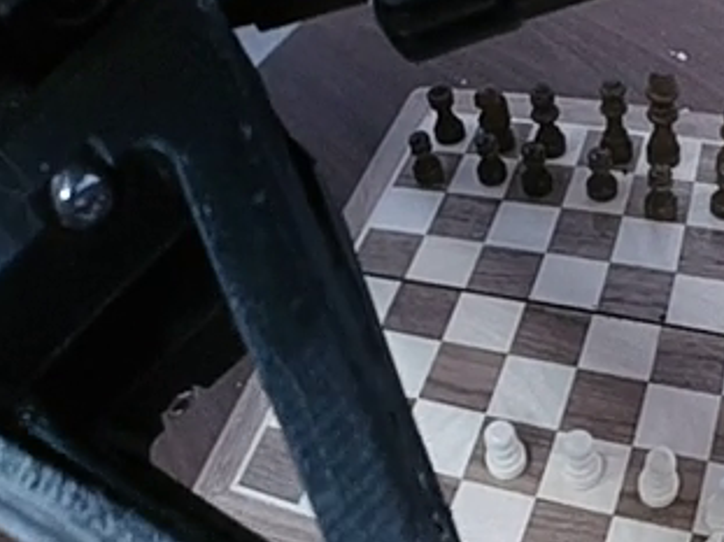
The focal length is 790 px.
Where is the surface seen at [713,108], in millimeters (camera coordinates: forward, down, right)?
(426, -98, 204)

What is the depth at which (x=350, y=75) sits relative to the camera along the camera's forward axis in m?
0.540

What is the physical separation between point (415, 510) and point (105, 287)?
0.045 m

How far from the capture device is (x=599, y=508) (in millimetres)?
275

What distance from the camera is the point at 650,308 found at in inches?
12.74

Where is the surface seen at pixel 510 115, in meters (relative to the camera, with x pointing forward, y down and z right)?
(0.430, -0.087, 0.082)

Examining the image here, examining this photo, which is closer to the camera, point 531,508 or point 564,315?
point 531,508

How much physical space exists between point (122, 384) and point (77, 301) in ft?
0.081

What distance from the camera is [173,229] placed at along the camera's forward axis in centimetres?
9.2

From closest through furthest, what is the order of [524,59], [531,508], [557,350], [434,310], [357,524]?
[357,524], [531,508], [557,350], [434,310], [524,59]

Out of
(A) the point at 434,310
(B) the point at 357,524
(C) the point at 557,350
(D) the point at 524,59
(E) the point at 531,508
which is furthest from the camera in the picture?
(D) the point at 524,59

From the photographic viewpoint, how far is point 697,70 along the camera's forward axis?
1.479 ft

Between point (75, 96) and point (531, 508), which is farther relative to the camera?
point (531, 508)

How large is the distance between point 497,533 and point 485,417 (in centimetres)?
5.1

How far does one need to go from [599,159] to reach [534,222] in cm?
4.4

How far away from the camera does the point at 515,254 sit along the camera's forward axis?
364mm

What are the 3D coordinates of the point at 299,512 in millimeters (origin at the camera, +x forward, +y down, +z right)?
(311, 98, -26)

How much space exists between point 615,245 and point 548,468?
115 mm

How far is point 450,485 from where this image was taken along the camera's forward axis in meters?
0.300

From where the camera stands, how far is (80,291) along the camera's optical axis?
89 mm

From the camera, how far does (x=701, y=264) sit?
1.084ft

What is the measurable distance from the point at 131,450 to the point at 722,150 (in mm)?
333

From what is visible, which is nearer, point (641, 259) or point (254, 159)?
point (254, 159)
